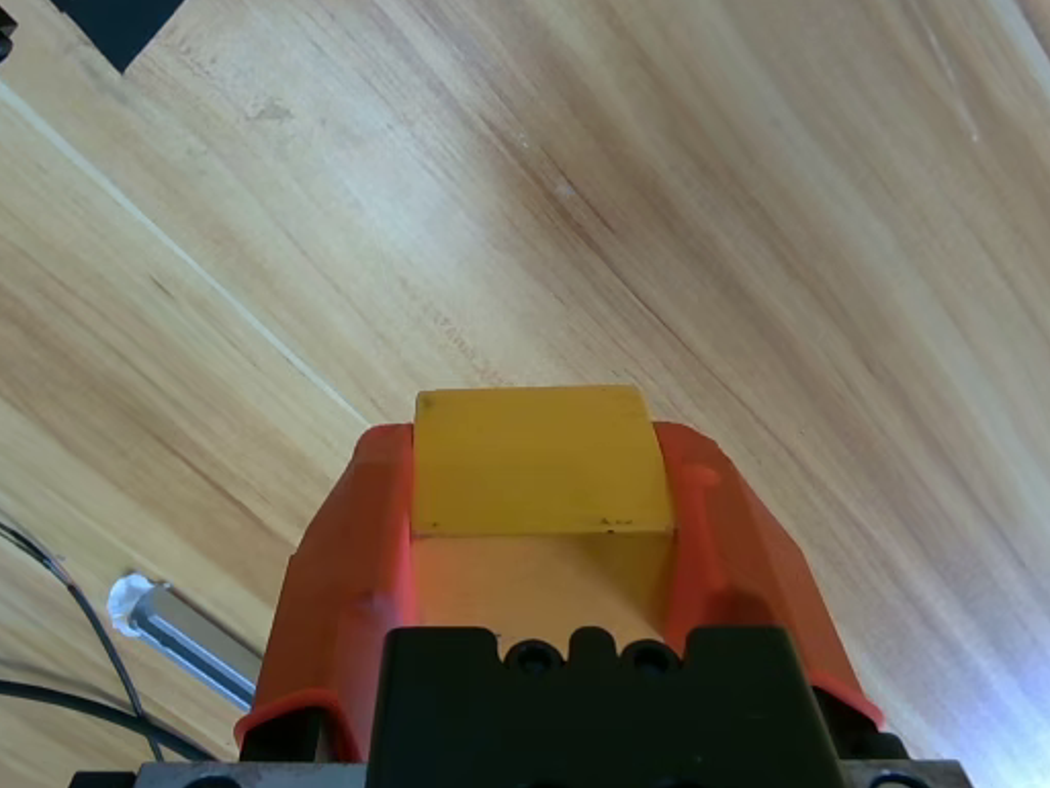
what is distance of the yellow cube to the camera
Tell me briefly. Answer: About 5.2 inches.
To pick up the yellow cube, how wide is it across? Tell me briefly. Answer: About 1.6 inches across.
